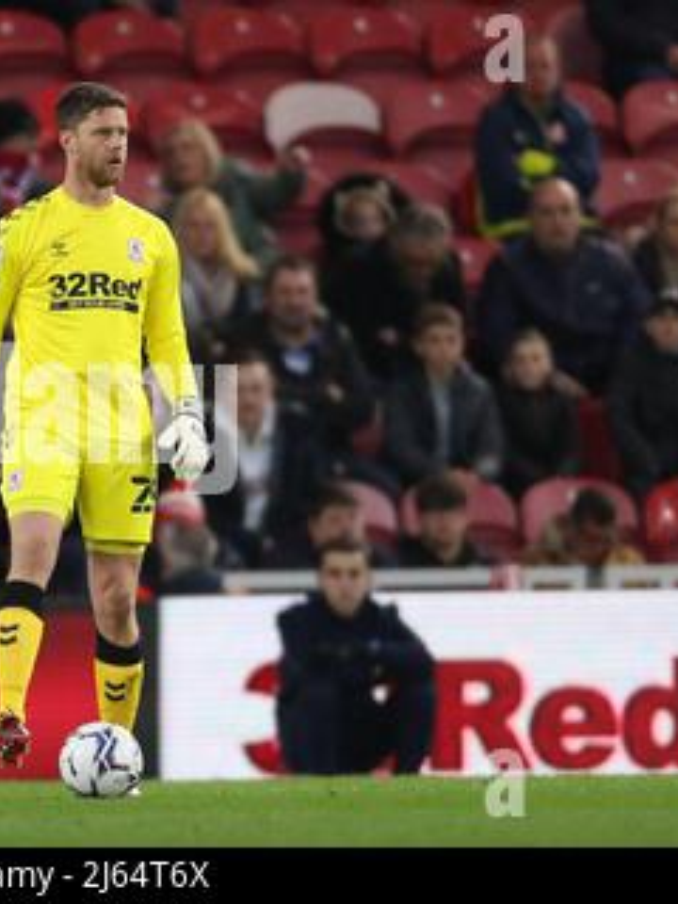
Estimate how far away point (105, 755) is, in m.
13.45
